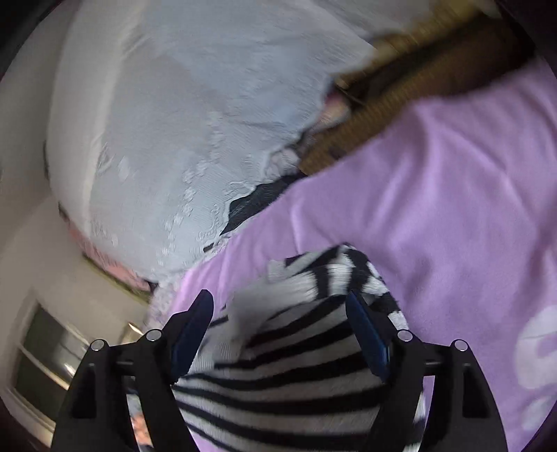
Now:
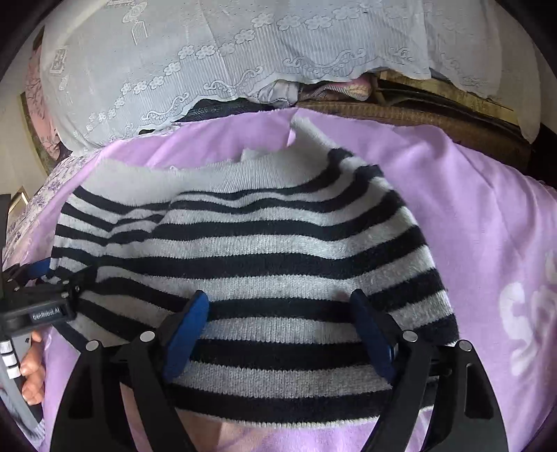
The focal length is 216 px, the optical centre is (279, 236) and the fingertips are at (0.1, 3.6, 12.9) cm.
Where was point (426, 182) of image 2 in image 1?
[416, 222]
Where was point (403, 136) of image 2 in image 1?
[386, 157]
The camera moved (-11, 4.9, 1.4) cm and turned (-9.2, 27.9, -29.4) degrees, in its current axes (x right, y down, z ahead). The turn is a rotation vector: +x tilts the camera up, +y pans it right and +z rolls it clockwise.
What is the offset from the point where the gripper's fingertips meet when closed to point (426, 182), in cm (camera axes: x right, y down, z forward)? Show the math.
In image 1: (416, 222)
Lens distortion: too large to triangulate
Depth by eye ≈ 16.5 cm
Right of the camera ≈ 13.8 cm
Down from the camera ≈ -5.1 cm
From the fingertips = (right, down, depth) - fingertips = (13.8, -5.1, 16.5) - (0.1, 3.6, 12.9) = (13.7, -8.7, 3.6) cm
Would the fingertips close on that exact spot? no
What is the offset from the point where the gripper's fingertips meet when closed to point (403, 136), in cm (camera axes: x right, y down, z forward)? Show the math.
In image 1: (386, 157)
Lens distortion: too large to triangulate
Depth by eye ≈ 21.6 cm
Right of the camera ≈ 15.4 cm
Down from the camera ≈ -12.5 cm
From the fingertips = (right, down, depth) - fingertips = (15.4, -12.5, 21.6) - (0.1, 3.6, 12.9) = (15.3, -16.1, 8.7) cm
Would the fingertips close on that exact spot? no
